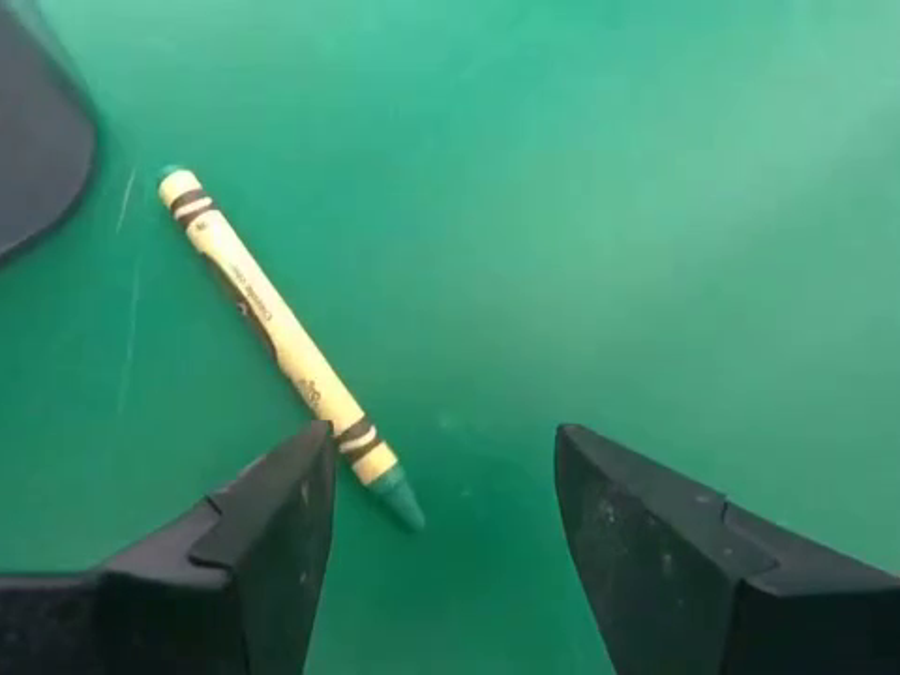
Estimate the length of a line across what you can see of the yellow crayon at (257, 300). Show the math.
Real span: about 9.4 cm
Opposite edges: (165, 172), (421, 527)
Apparent span = sqrt((421 - 165)^2 + (527 - 172)^2) = 438 px
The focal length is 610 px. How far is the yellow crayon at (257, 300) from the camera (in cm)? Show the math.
Depth = focal length * real span / apparent span = 610 * 9.4 / 438 = 13.1 cm
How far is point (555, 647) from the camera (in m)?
0.124
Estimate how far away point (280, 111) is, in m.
0.137
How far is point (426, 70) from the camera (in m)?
0.137
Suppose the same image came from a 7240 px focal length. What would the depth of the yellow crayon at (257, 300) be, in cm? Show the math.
Depth = focal length * real span / apparent span = 7240 * 9.4 / 438 = 155.4 cm
